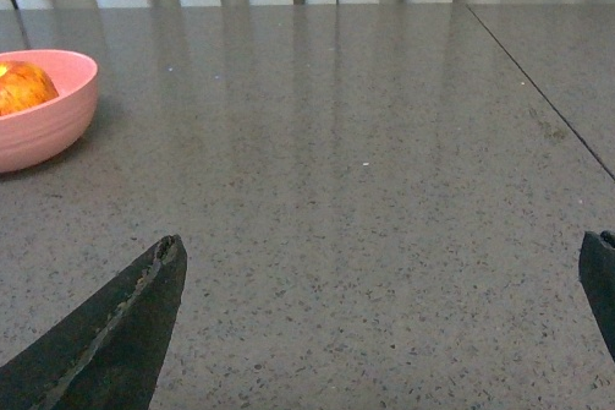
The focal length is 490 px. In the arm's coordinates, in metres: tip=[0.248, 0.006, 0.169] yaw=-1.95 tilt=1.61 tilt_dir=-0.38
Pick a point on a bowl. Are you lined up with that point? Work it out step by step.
Bowl: pixel (10, 136)
Where the gripper would land if lowered straight down: below the picture
Gap right in the picture ≈ -0.209 m
Gap up in the picture ≈ 0.185 m
Picture right, in the arm's axes = (cos(yaw), sin(yaw)) = (cos(-1.95), sin(-1.95)) = (-0.370, -0.929)
Picture up, in the arm's axes = (-sin(yaw), cos(yaw)) = (0.929, -0.370)
Move = gap right * picture right + gap up * picture up = -0.209 * (-0.370, -0.929) + 0.185 * (0.929, -0.370) = (0.249, 0.126) m
New position = tip + move = (0.248, 0.006) + (0.249, 0.126) = (0.497, 0.132) m
Length of the move = sqrt(0.249^2 + 0.126^2) = 0.279 m
Lined up (within 0.02 m)? 0.279 >= 0.02, so no
